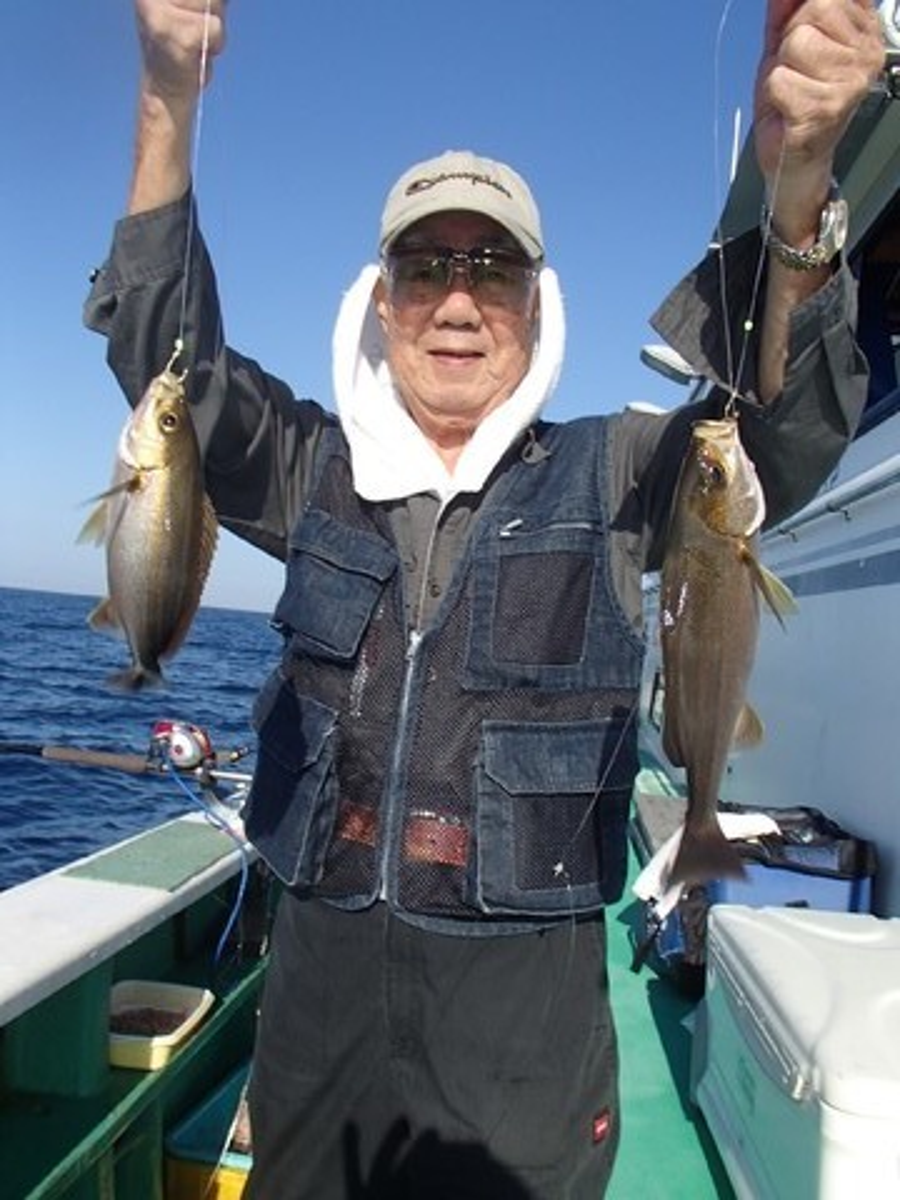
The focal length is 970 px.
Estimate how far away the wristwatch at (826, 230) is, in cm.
79.0
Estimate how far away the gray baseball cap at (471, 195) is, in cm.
98.5
